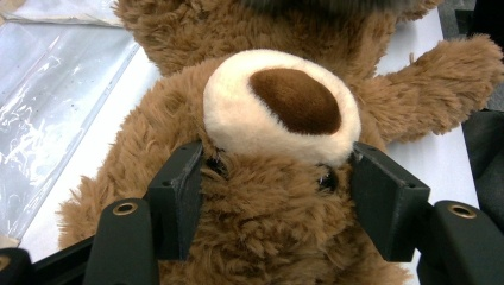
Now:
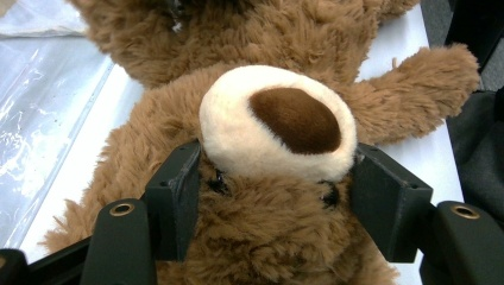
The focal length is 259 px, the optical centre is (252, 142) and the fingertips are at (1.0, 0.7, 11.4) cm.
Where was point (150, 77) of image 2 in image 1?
[168, 65]
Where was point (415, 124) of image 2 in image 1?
[435, 118]
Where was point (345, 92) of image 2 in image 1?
[358, 84]
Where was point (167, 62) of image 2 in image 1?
[186, 53]
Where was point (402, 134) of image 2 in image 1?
[422, 130]
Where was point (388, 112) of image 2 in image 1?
[405, 106]
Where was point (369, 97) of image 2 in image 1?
[384, 91]
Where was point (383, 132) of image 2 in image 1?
[400, 127]
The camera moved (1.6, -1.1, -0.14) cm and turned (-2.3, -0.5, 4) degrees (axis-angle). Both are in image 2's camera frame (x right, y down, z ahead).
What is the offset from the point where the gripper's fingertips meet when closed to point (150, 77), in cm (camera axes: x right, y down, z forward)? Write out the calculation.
In image 1: (168, 65)
Lens distortion: small
Without the rotation = (168, 65) rotated by (2.3, 0.5, -4) degrees = (164, 60)
Parallax in y = 60 - 77 = -17 px
Pixels from centre = 60 - 142 = -82 px
Depth = (focal length * move down - pixels from centre * move ahead) / parallax = (259 * (-1.1) - (-82) * (-0.14)) / (-17) = (-284.9 - 11.48) / (-17) = -296.38 / (-17) = 17.4 cm
Right of the camera = (x - centre x) * depth / focal length = (150 - 252) * 17.4 / 259 = -6.9 cm
Down from the camera = (y - centre y) * depth / focal length = (77 - 142) * 17.4 / 259 = -4.4 cm
From the fingertips = (right, down, depth) - fingertips = (-6.9, -4.4, 17.4) - (1.0, 0.7, 11.4) = (-7.9, -5.1, 6.0) cm
Would the fingertips close on that exact spot? no
